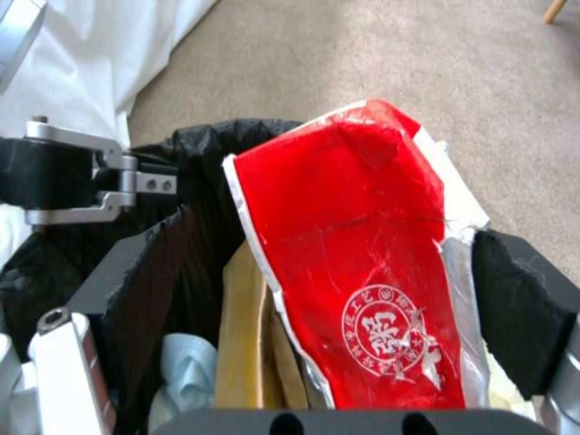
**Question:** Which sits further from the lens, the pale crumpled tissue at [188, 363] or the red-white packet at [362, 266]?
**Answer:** the pale crumpled tissue

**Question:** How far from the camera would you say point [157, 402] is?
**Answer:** 9 in

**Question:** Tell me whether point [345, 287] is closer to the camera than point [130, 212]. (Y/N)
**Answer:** Y

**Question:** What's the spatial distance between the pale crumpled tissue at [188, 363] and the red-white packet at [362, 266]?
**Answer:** 7 in

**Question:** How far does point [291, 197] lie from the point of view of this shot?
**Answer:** 5 in

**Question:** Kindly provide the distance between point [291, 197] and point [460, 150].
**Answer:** 30 in

